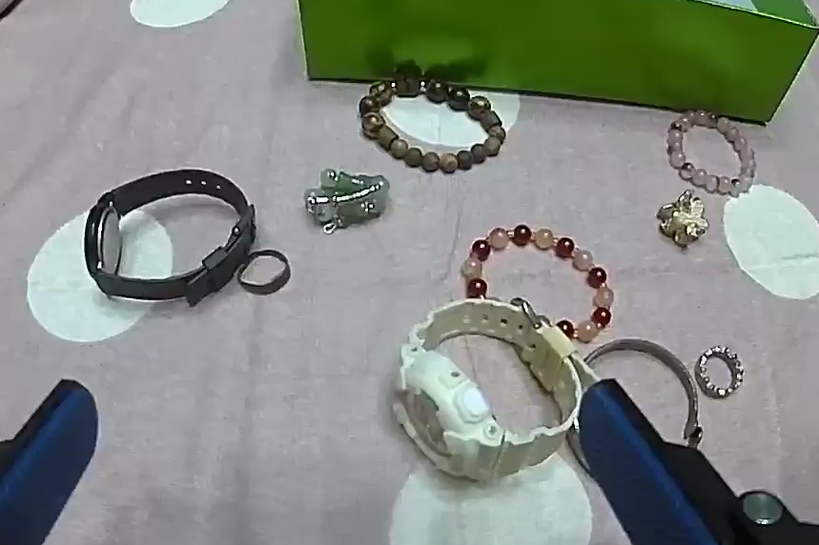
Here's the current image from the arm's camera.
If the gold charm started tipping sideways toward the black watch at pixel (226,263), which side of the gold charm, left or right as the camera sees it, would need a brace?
left
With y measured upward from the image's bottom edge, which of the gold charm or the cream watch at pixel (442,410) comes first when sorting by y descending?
the gold charm
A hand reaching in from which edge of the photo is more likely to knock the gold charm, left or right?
right
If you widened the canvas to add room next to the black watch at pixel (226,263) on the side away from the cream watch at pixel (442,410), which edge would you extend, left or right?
left
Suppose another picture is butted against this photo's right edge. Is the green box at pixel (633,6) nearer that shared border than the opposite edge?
yes
